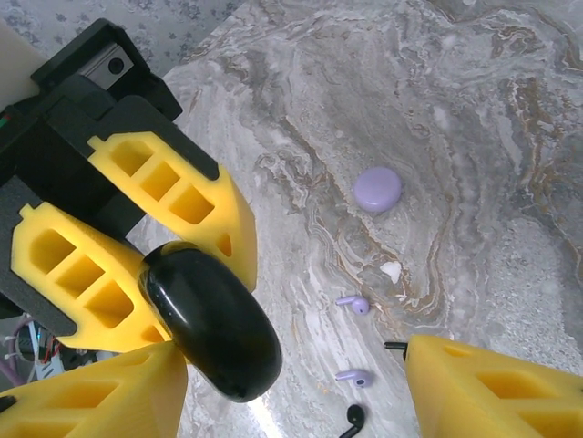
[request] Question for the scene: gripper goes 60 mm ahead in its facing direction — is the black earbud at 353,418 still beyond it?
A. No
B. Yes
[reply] B.
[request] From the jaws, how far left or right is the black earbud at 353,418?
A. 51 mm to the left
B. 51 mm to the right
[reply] B.
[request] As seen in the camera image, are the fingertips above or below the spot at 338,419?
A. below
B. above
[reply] B.
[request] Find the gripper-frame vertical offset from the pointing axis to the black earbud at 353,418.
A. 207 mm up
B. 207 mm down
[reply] B.
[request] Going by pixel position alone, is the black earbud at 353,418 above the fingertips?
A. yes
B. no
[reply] B.
